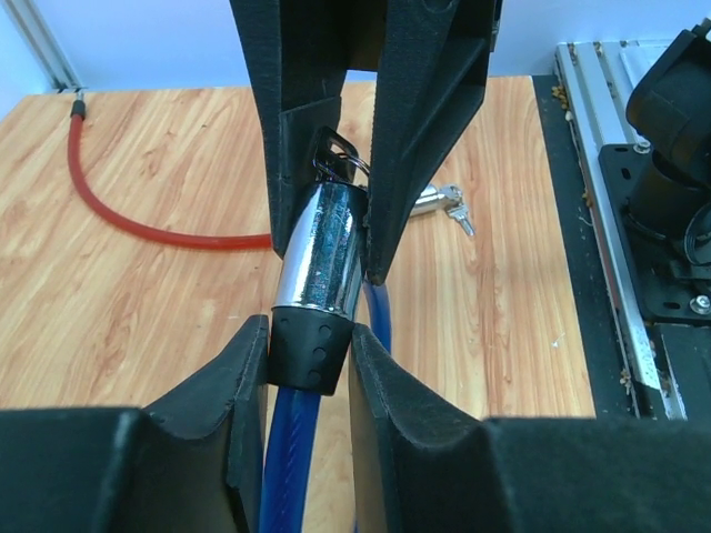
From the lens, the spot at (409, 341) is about 37 cm away.
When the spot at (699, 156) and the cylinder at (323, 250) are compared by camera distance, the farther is the spot at (699, 156).
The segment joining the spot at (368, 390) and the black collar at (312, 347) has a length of 4 cm.
